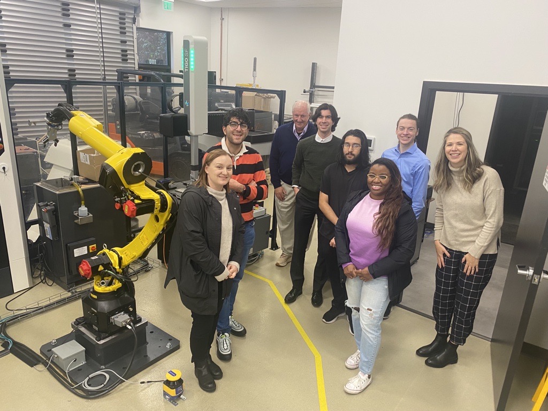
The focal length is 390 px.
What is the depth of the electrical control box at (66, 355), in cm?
256.4
